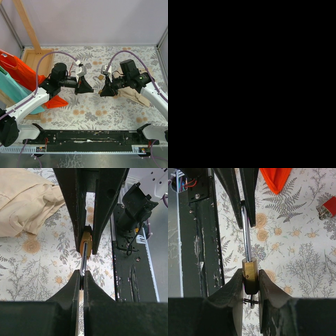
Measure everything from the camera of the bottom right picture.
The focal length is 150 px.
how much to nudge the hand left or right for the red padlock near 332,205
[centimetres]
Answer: 17 cm right
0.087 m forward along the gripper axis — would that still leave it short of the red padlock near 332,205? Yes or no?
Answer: Yes
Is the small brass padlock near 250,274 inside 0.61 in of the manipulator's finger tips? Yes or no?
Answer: No
